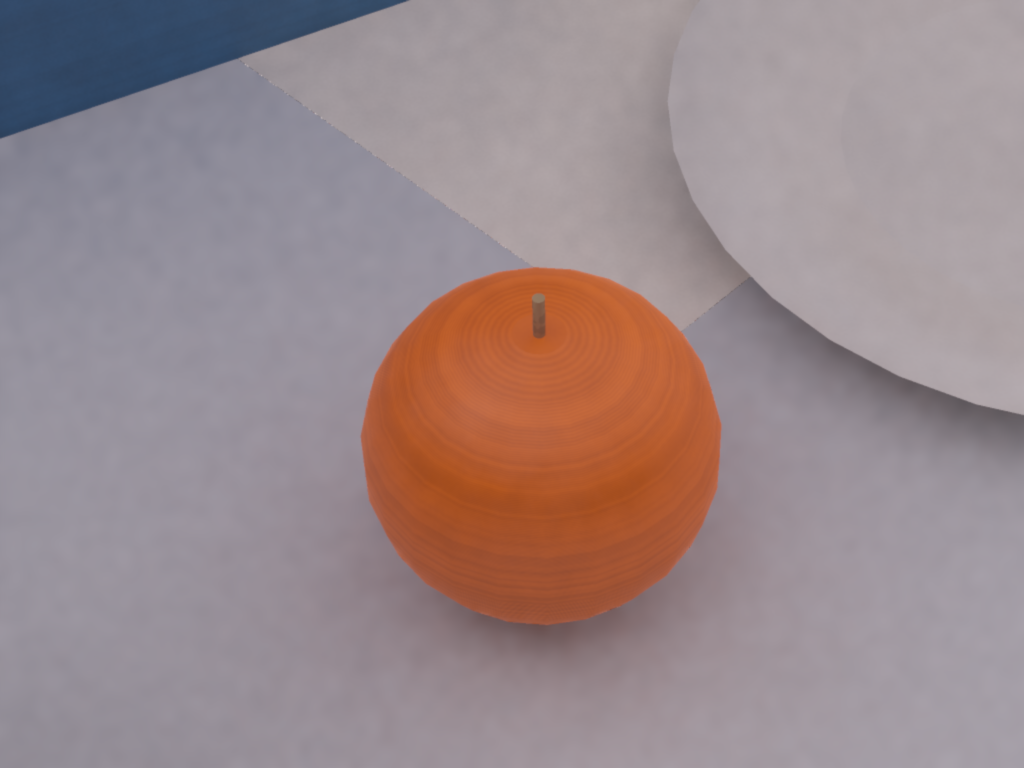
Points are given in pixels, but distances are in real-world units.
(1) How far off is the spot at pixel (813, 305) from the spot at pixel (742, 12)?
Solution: approx. 10.7 cm
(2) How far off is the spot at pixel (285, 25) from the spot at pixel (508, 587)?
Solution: approx. 21.7 cm
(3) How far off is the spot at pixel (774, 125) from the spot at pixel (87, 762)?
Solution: approx. 23.3 cm
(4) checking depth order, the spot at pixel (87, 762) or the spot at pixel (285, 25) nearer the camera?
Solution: the spot at pixel (87, 762)
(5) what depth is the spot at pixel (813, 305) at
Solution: approx. 48.4 cm
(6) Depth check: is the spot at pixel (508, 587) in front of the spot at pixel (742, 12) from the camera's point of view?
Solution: yes
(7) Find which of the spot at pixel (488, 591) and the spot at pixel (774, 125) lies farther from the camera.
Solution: the spot at pixel (774, 125)
